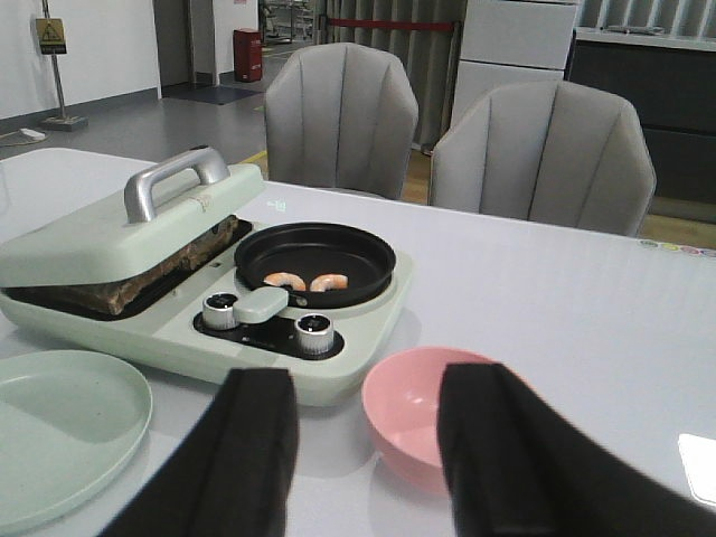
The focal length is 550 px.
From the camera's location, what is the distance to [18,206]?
835 millimetres

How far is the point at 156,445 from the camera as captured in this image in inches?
16.71

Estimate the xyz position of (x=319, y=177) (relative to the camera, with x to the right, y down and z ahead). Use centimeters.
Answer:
(-12.2, -26.6, 187.2)

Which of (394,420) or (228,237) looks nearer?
(394,420)

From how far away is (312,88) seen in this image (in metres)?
1.774

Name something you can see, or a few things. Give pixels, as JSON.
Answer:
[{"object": "yellow warning sign", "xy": [50, 34]}]

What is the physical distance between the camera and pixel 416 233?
2.722 ft

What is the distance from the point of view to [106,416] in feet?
1.446

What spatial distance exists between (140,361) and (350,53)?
5.004ft

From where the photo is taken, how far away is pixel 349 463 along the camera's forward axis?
420mm

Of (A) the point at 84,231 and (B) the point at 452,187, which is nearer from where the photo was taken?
(A) the point at 84,231

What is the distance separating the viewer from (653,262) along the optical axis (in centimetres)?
78.7

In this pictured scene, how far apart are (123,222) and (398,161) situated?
132.7 cm

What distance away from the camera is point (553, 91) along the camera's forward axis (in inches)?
51.07

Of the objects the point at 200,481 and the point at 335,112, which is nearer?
the point at 200,481

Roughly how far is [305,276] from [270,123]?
1257 mm

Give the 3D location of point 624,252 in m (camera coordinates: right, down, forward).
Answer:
(0.395, -0.005, 0.813)
